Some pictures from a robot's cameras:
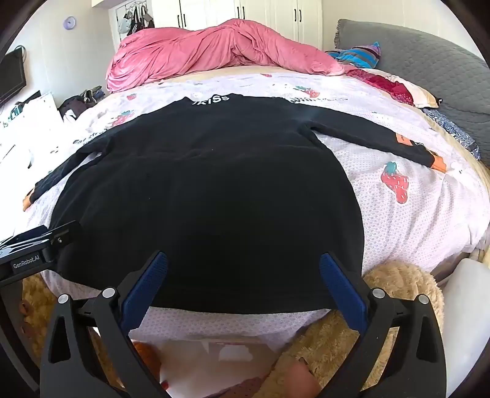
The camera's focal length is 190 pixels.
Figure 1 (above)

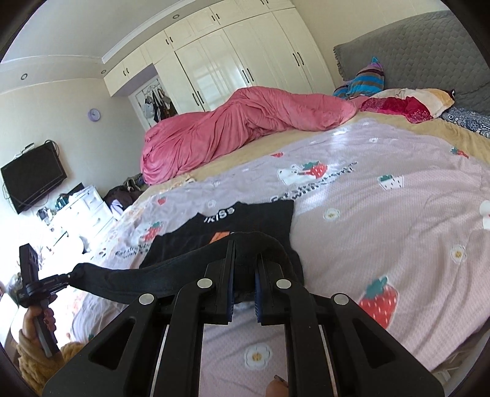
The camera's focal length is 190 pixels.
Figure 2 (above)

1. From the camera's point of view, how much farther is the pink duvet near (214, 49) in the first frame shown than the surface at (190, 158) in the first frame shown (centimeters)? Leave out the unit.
68.2
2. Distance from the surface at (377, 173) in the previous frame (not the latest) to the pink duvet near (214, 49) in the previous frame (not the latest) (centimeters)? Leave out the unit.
124.3
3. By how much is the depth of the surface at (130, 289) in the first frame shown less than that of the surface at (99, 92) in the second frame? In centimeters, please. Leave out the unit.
198.6
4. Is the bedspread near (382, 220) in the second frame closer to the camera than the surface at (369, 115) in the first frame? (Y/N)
Y
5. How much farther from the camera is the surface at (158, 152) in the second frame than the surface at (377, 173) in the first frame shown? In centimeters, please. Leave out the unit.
115.3
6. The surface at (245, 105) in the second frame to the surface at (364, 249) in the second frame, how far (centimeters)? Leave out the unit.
122.1
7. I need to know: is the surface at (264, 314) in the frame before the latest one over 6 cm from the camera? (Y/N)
Y
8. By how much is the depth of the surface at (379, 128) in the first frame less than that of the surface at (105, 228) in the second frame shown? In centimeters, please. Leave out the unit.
117.8
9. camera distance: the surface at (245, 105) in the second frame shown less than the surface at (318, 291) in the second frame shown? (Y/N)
N
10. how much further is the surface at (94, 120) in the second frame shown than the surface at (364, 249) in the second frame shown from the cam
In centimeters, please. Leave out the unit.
172.3
